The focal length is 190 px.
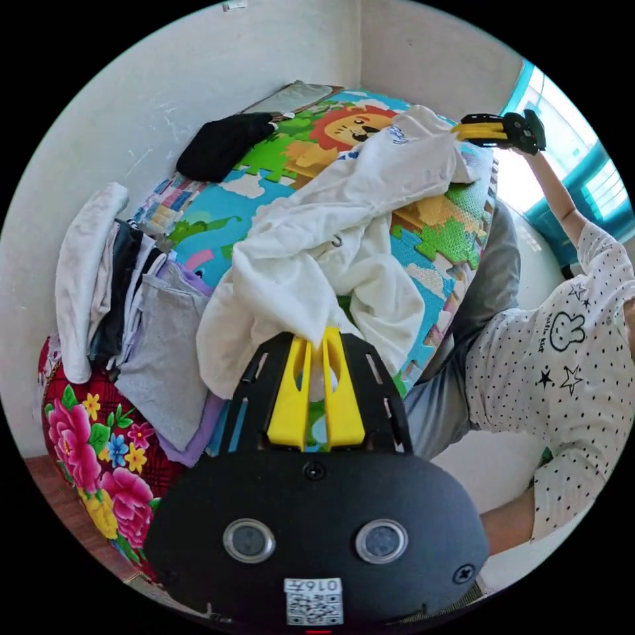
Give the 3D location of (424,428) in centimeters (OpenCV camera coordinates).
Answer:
(29.8, 30.2, 43.7)

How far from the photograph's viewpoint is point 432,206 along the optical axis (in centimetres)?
32.7

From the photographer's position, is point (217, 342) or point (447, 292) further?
point (447, 292)

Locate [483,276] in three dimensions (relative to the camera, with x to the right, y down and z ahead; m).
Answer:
(0.509, -0.146, 0.437)

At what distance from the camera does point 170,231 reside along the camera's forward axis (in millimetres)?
397

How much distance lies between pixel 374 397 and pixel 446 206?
18.68 inches

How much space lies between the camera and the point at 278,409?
0.229 ft

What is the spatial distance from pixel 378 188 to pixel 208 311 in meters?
0.377

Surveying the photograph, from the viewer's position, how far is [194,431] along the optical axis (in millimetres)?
296

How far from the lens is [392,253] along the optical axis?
0.329 metres

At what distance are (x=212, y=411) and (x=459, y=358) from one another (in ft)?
2.274

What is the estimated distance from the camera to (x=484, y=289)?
446 millimetres

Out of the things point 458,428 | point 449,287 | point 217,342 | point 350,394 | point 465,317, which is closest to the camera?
point 350,394

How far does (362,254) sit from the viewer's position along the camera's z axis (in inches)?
12.21

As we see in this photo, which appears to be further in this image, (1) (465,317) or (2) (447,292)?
(1) (465,317)

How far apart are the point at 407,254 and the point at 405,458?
0.359m

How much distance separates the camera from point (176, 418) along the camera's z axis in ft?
0.965

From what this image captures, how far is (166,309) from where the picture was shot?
288 mm

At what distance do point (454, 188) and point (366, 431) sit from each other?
567mm

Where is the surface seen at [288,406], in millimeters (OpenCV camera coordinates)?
(-13, 34, 71)

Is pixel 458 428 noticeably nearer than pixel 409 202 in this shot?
No

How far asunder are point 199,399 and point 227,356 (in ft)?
0.455

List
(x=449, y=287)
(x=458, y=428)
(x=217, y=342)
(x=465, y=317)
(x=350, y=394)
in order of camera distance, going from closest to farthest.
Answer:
(x=350, y=394), (x=217, y=342), (x=449, y=287), (x=458, y=428), (x=465, y=317)
